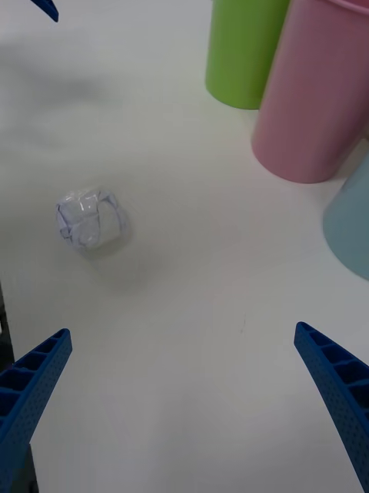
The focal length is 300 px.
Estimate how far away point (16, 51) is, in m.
0.576
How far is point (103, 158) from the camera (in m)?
0.457
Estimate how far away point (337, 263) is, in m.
0.393
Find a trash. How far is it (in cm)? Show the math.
Pixel: (90, 219)
Opposite edges: (60, 233), (118, 205)
Span in the image = sqrt((118 - 60)^2 + (233 - 205)^2) = 64 px
True span: about 7.3 cm
Distance from the camera = focal length * true span / span in the image = 300 * 7.3 / 64 = 34.2 cm
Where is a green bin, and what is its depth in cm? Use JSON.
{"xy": [246, 54], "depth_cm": 45.1}
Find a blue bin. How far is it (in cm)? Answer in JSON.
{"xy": [350, 224], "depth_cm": 36.2}
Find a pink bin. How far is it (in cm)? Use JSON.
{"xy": [315, 93], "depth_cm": 34.4}
